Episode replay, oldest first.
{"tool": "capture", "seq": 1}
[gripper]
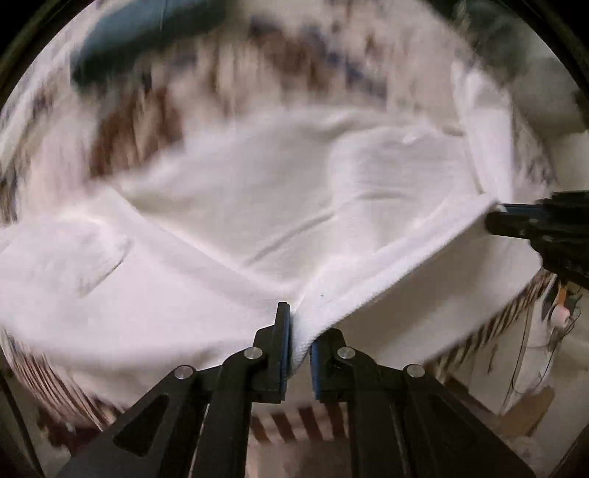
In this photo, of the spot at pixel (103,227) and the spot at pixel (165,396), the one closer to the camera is the spot at pixel (165,396).
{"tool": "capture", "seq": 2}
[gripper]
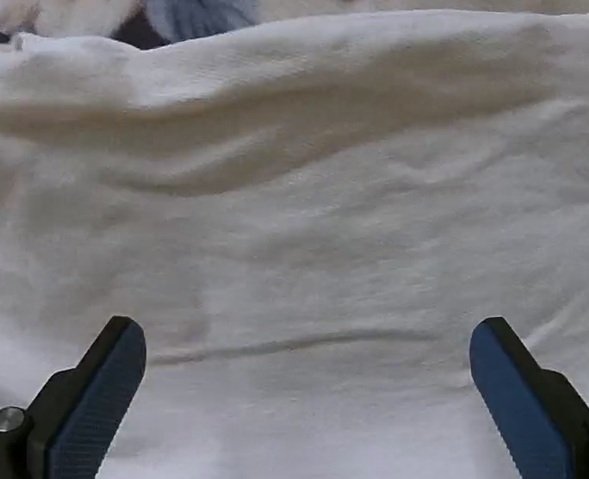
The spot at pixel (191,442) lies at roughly 18.2 cm from the camera.
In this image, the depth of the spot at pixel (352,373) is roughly 17.2 cm.
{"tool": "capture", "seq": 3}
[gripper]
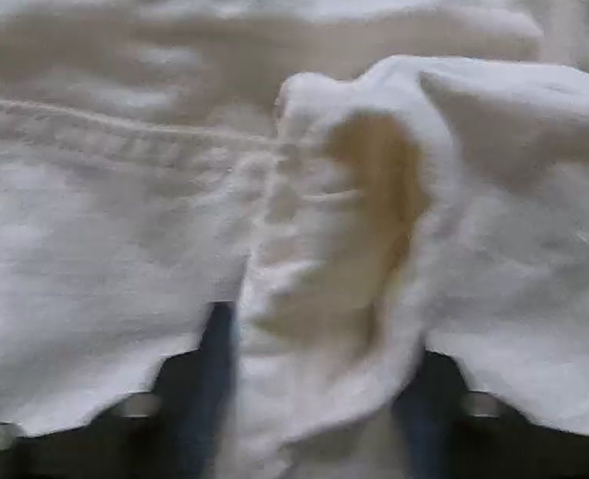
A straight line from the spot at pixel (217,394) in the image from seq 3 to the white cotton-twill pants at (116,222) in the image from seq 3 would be 5.4 cm long.
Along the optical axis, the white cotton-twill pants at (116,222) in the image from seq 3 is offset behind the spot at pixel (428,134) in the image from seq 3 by 2.3 cm.
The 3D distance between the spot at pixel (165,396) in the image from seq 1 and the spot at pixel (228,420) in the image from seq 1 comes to 2.4 cm.
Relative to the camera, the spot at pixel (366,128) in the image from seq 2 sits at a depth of 16.7 cm.
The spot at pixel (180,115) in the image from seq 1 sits 16.3 cm from the camera.
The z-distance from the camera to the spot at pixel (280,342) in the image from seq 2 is 17.4 cm.
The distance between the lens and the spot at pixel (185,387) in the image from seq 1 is 5.5 cm.
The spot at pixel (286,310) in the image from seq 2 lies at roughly 17.3 cm from the camera.
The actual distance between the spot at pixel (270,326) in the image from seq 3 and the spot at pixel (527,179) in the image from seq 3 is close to 7.7 cm.
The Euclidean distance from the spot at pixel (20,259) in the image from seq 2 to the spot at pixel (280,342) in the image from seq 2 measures 12.2 cm.
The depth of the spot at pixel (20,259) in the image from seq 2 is 18.9 cm.
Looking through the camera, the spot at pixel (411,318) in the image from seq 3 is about 10.9 cm away.
